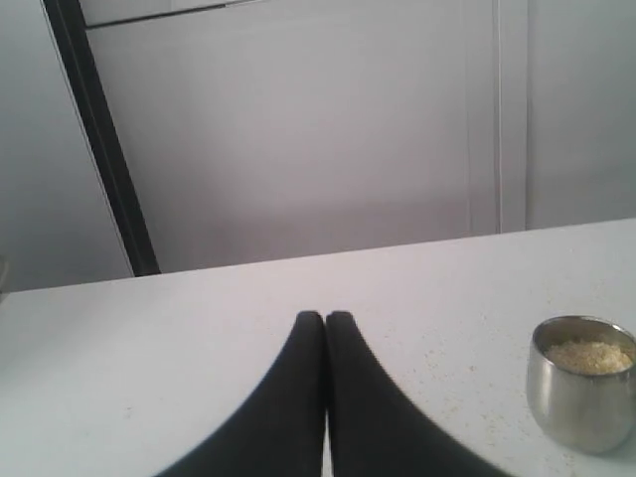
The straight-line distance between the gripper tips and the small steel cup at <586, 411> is 28 cm.
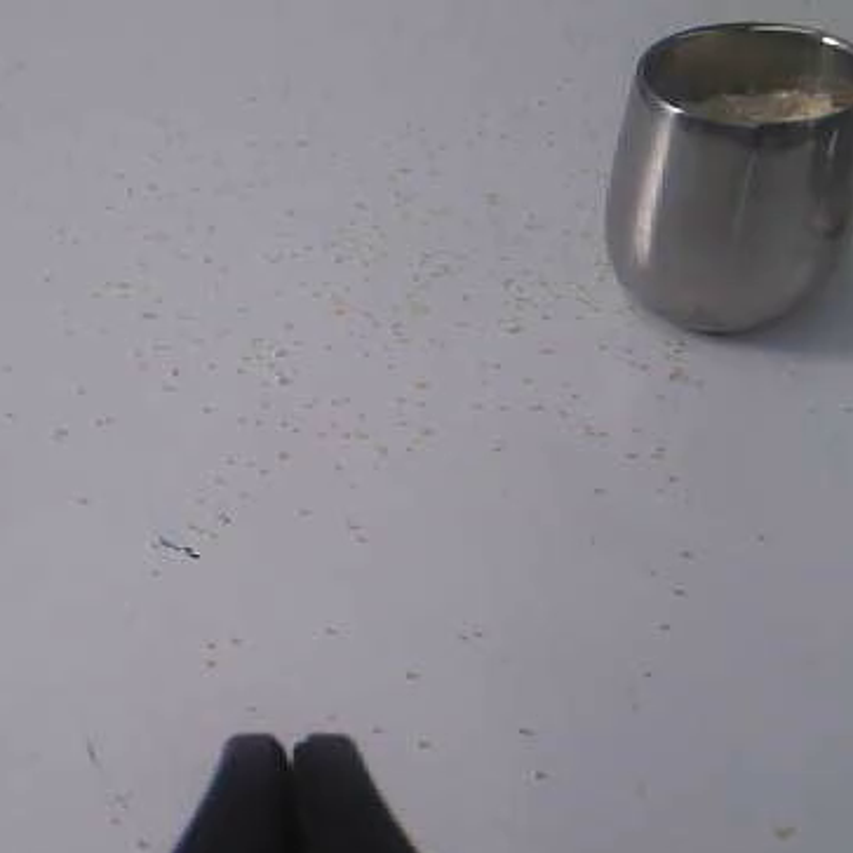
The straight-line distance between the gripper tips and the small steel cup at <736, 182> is 27 cm.
